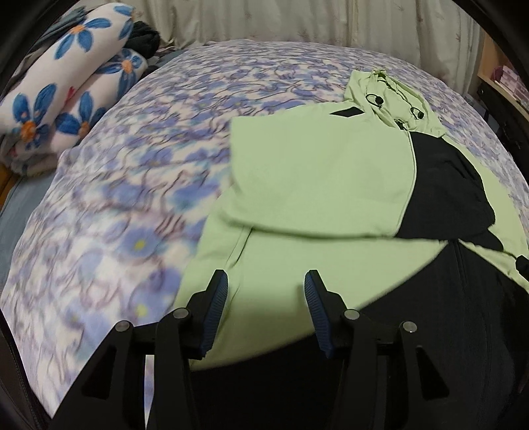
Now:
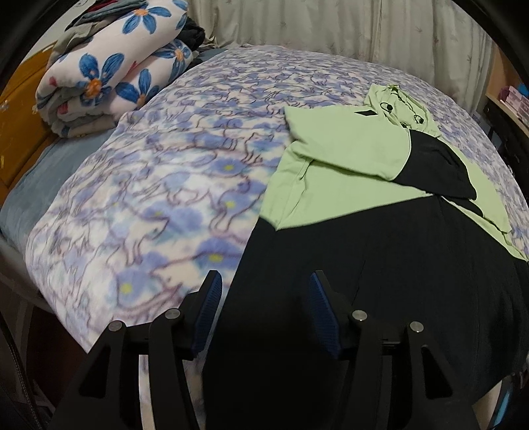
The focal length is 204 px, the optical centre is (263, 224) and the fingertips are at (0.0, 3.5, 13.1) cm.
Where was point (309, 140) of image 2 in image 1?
[253, 184]
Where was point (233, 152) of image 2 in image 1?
[148, 215]
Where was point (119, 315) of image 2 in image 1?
out of view
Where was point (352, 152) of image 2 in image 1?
[327, 190]
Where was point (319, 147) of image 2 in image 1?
[268, 194]
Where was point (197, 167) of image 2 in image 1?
[108, 243]
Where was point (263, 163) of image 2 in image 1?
[184, 231]
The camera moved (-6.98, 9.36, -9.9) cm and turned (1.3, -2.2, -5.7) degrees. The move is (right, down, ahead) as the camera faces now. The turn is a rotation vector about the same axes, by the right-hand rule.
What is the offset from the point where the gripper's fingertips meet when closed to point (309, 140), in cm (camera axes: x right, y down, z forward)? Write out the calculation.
In image 1: (253, 184)
Lens distortion: too large to triangulate
Estimated depth: about 29.0 cm
Right of the camera: about 7.2 cm
Down from the camera: about -12.9 cm
From the fingertips = (right, down, depth) - fingertips = (7.2, -12.9, 29.0) - (0.0, 3.5, 13.1) = (7.2, -16.4, 15.9) cm
Between the fingers? no
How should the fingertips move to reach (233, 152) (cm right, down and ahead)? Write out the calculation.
In image 1: (148, 215)
Lens distortion: too large to triangulate
Estimated depth: about 30.2 cm
Right of the camera: about -4.7 cm
Down from the camera: about -11.1 cm
From the fingertips = (right, down, depth) - fingertips = (-4.7, -11.1, 30.2) - (0.0, 3.5, 13.1) = (-4.7, -14.6, 17.1) cm
Between the fingers? no
